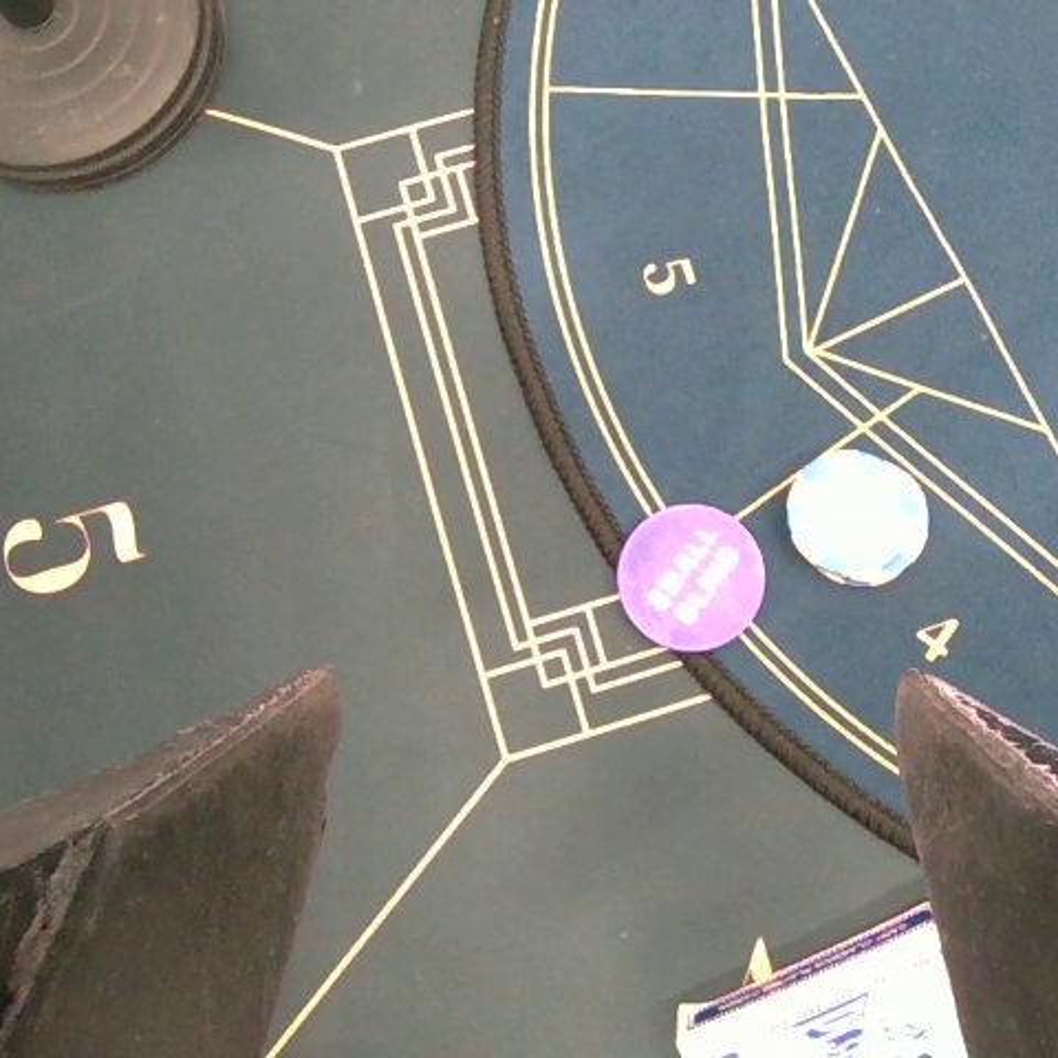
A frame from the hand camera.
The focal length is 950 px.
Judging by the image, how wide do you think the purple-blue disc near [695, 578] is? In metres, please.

0.047 metres.

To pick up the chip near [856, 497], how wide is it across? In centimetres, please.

4.5 centimetres.

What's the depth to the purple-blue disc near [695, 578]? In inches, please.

12.0 inches.

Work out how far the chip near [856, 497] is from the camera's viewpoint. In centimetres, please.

30.0 centimetres.

